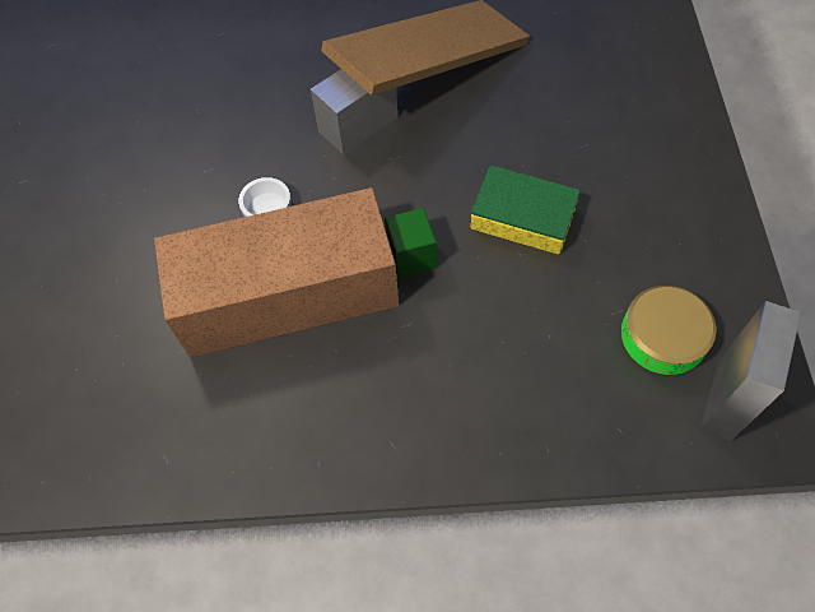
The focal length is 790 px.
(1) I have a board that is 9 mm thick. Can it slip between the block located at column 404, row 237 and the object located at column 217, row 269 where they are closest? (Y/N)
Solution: N.
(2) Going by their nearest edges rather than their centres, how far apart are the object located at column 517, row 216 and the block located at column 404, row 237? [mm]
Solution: 50
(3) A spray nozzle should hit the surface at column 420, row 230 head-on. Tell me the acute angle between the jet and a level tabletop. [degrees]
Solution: 90
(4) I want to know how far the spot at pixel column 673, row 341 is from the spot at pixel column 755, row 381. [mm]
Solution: 125
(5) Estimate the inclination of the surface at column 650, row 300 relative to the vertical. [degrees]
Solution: 89
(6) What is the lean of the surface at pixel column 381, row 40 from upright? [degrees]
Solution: 70
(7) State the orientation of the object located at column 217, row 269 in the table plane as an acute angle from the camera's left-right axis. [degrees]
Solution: 15
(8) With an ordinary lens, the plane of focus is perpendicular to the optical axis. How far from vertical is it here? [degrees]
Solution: 62
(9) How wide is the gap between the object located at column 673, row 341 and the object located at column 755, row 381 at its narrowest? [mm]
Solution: 14
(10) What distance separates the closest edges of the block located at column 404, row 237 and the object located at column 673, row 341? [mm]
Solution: 199
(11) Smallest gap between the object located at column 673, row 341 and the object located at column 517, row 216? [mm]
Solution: 94
